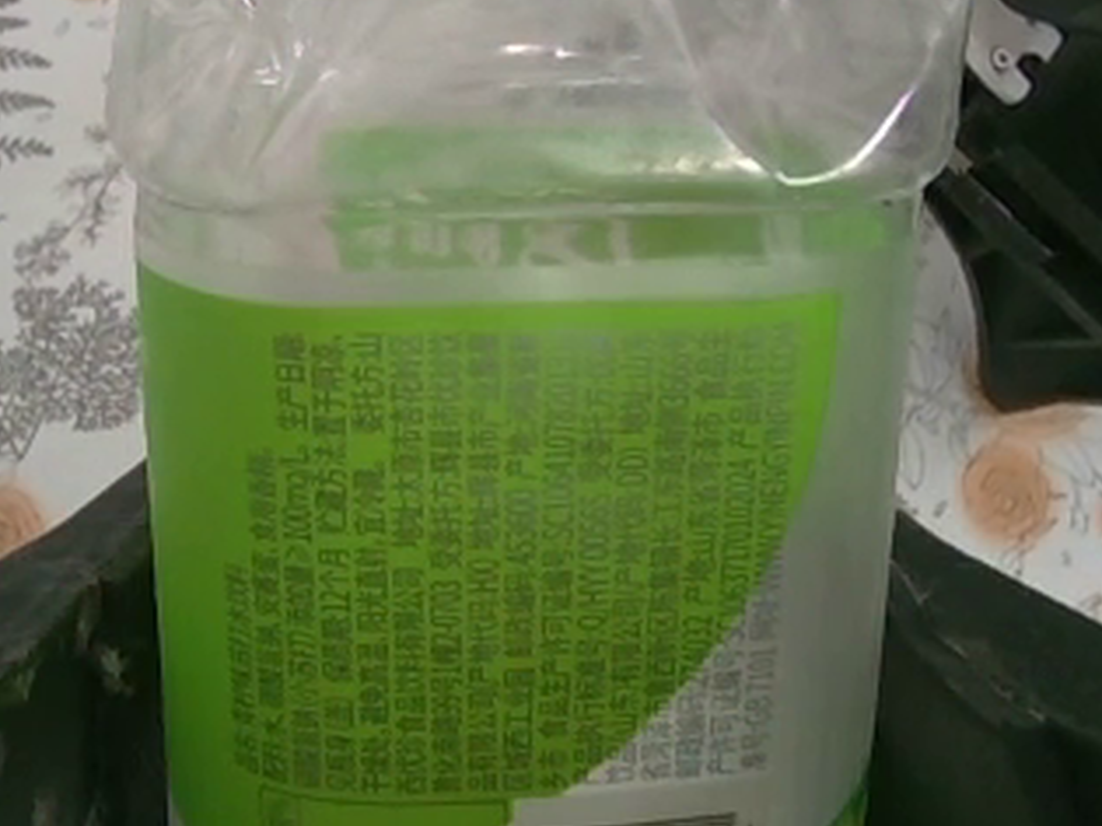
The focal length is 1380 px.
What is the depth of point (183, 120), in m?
0.082
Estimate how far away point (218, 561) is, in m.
0.084
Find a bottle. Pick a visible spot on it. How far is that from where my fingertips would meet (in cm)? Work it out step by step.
Where the fingertips would meet: pixel (505, 456), depth ≈ 14.9 cm
Bottle: pixel (533, 78), depth ≈ 7.6 cm
Forward = object depth − fingertip depth = 7.6 − 14.9 = -7.3 cm
Right of the fingertips ≈ 0.1 cm
Down from the fingertips ≈ -3.0 cm
Total distance = √(forward² + right² + down²) = √((-7.3)² + 0.1² + (-3.0)²) = 7.9 cm
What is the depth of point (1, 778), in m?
0.076
